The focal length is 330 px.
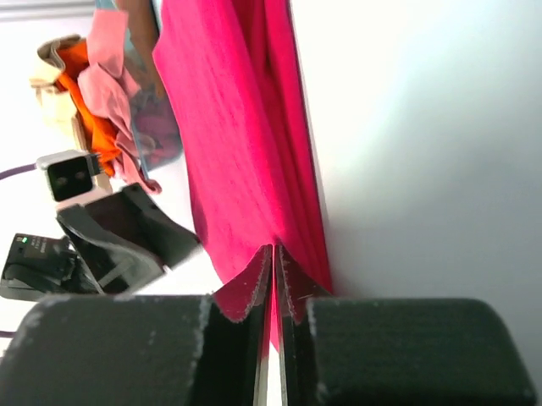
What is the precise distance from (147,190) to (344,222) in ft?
1.670

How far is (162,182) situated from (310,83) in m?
0.649

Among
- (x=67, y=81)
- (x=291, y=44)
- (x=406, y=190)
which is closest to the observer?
(x=406, y=190)

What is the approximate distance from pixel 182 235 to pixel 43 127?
0.593 metres

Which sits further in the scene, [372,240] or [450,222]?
[372,240]

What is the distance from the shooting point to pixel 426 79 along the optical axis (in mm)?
81

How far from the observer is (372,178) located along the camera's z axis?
10.9 centimetres

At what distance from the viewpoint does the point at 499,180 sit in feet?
0.229

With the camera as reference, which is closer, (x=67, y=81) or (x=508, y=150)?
(x=508, y=150)

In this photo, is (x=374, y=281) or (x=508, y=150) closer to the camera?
(x=508, y=150)

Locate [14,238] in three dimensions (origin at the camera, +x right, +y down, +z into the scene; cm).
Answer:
(-26.1, 3.2, 34.6)

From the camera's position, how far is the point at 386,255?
11.2 centimetres

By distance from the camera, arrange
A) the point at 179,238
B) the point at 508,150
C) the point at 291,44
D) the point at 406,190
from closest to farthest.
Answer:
1. the point at 508,150
2. the point at 406,190
3. the point at 291,44
4. the point at 179,238

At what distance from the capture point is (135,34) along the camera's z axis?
47.1 cm

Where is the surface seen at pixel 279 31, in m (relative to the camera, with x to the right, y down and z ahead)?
(0.005, -0.069, 0.128)

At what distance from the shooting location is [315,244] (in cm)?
14.9

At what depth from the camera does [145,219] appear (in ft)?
1.101

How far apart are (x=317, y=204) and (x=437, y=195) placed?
0.208 ft

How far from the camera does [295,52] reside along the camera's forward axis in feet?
0.432

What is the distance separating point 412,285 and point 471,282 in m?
0.022

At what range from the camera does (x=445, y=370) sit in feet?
0.121

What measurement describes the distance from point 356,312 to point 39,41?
0.862 m

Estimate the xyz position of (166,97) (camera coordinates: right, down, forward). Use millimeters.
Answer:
(-157, -172, 518)
